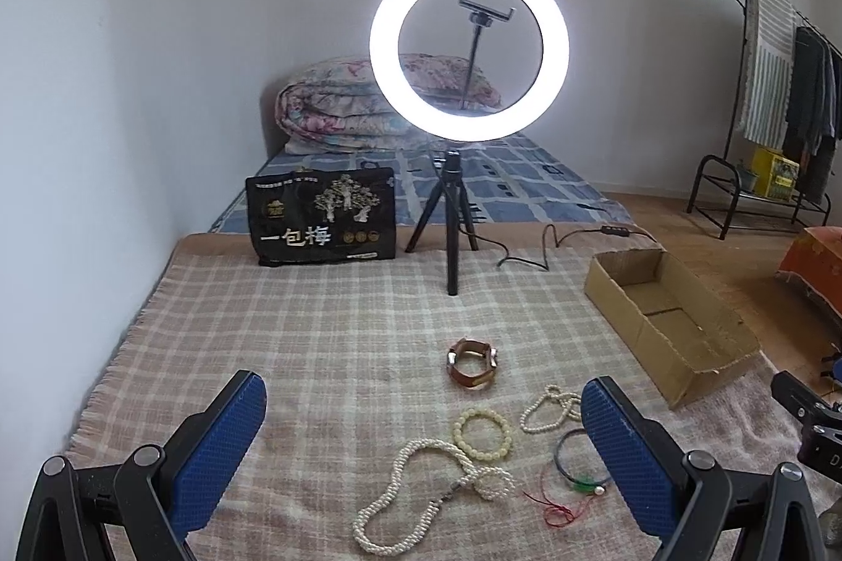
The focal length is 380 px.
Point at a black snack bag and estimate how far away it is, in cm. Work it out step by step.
Location: (303, 217)
Edge pixels: (319, 170), (325, 262)
Size in the image = √((325 − 319)² + (262 − 170)²) = 92 px
True size ≈ 14.4 cm
Distance = focal length × true size / size in the image = 380 × 14.4 / 92 = 59.5 cm
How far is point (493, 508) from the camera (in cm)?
27.8
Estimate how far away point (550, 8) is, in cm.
38.5
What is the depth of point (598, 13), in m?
1.41
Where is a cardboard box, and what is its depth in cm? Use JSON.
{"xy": [690, 342], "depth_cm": 43.8}
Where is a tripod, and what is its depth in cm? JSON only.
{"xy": [481, 16], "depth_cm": 39.3}
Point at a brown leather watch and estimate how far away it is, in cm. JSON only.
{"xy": [464, 345], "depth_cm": 43.8}
